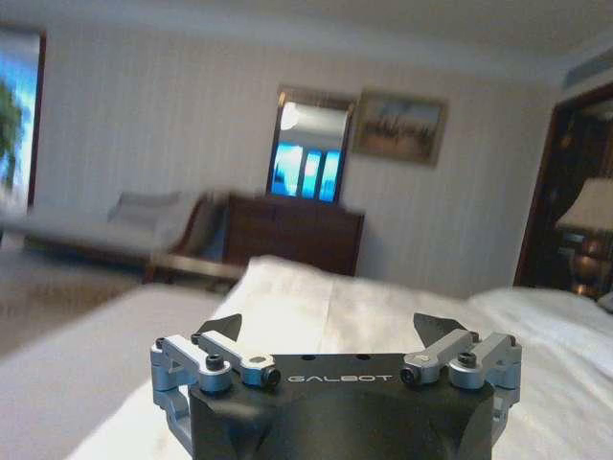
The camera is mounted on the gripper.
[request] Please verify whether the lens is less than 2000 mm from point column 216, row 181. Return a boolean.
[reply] false
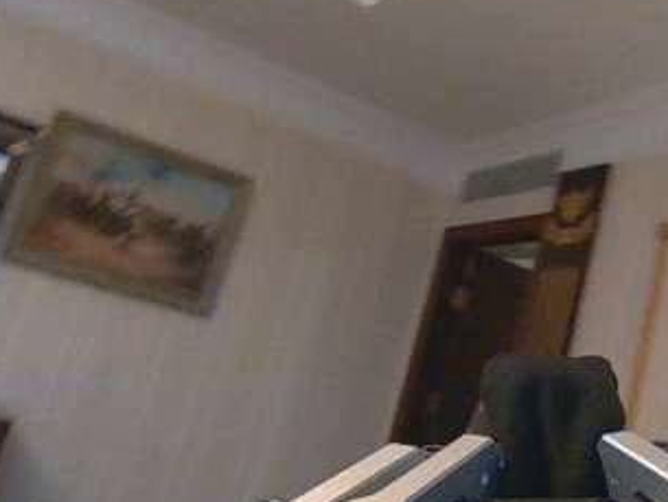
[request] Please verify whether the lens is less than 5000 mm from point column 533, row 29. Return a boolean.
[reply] true
